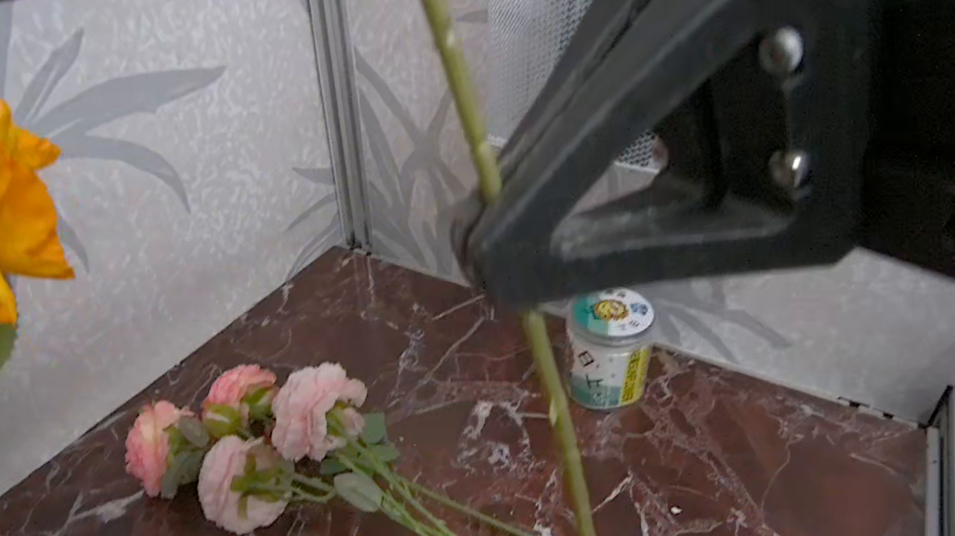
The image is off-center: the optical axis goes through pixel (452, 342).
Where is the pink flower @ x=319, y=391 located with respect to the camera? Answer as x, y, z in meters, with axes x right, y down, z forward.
(-0.105, 0.033, 0.501)
